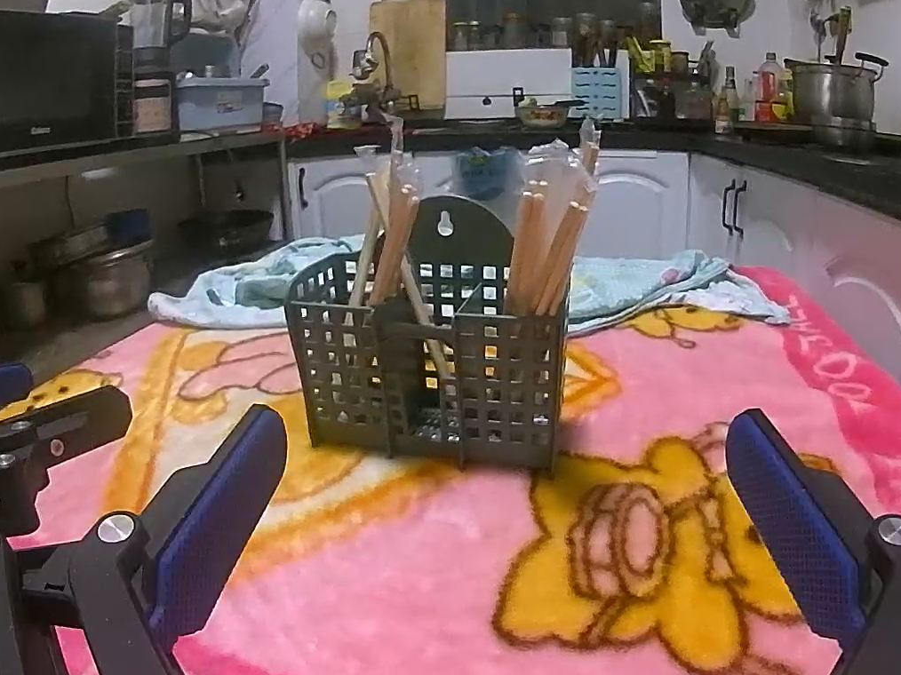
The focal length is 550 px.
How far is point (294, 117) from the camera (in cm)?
188.1
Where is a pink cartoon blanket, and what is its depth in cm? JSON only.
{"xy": [587, 648], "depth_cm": 19.3}
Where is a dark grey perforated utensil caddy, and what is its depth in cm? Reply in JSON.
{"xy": [375, 392], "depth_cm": 33.3}
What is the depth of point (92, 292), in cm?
90.1
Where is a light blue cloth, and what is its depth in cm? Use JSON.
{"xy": [246, 295], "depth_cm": 61.7}
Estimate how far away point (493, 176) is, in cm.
149.6
